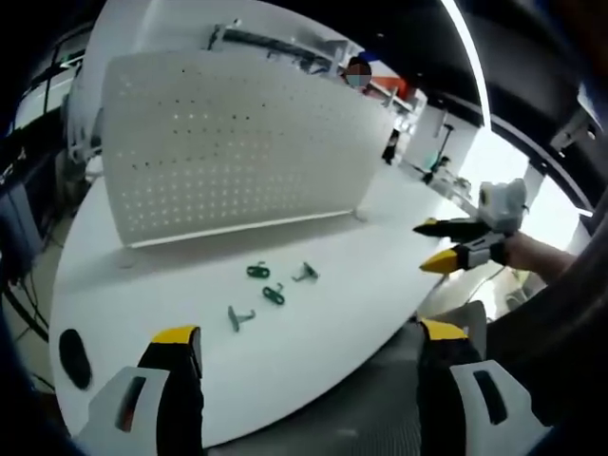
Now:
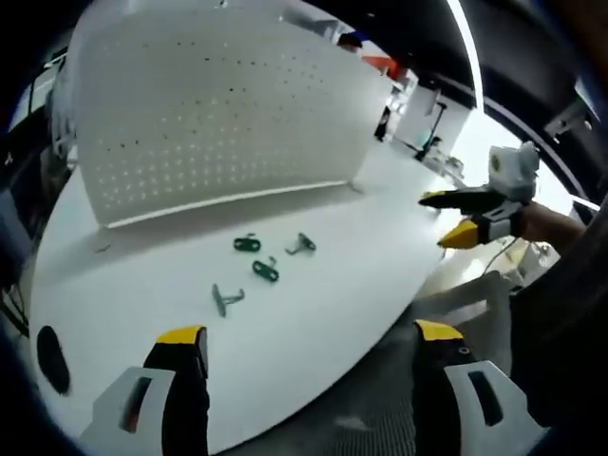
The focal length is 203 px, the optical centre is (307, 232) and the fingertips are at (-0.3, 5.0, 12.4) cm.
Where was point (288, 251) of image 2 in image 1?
[294, 278]
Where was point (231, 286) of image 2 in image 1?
[243, 307]
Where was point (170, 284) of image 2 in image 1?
[190, 303]
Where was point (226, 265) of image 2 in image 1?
[239, 289]
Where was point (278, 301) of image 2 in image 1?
[284, 322]
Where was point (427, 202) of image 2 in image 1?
[420, 230]
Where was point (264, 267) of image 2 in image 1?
[272, 292]
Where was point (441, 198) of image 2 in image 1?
[432, 227]
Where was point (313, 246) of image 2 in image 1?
[315, 274]
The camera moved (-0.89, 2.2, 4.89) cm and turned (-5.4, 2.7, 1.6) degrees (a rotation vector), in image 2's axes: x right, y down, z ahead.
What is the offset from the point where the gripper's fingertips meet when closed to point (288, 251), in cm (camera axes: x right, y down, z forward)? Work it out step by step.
Match in image 1: (294, 278)
Lens distortion: small
Without the rotation = (294, 278) rotated by (5.4, -2.7, -1.6) degrees = (286, 259)
Shift in y = 259 - 251 = 8 px, too small to triangulate
Estimated depth: about 34.7 cm
Right of the camera = (x - centre x) * depth / focal length = (288 - 307) * 34.7 / 203 = -3.2 cm
Down from the camera = (y - centre y) * depth / focal length = (251 - 232) * 34.7 / 203 = 3.2 cm
Offset = (right, down, depth) - fingertips = (-3.2, 3.2, 34.7) - (-0.3, 5.0, 12.4) = (-2.9, -1.8, 22.3) cm
Between the fingers? no
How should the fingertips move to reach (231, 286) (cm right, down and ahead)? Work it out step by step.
Match in image 1: (243, 307)
Lens distortion: small
Without the rotation = (243, 307) rotated by (5.4, -2.7, -1.6) degrees = (236, 289)
Shift in x = 236 - 231 = 5 px, too small to triangulate
Estimated depth: about 26.4 cm
Right of the camera: about -10.7 cm
Down from the camera: about 7.7 cm
Offset = (right, down, depth) - fingertips = (-10.7, 7.7, 26.4) - (-0.3, 5.0, 12.4) = (-10.4, 2.7, 14.0) cm
Between the fingers? no
